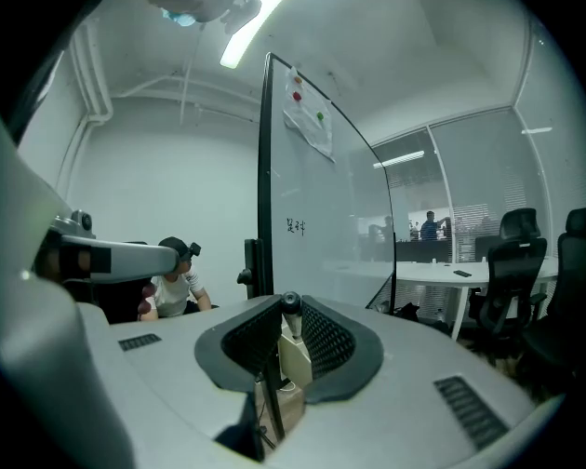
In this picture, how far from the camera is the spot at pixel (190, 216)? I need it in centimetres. 160.2 centimeters
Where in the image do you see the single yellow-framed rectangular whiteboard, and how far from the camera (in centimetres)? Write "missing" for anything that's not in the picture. missing
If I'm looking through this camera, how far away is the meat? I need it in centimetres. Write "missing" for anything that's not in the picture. missing
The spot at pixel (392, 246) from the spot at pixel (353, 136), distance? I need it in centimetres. 79.0 centimeters
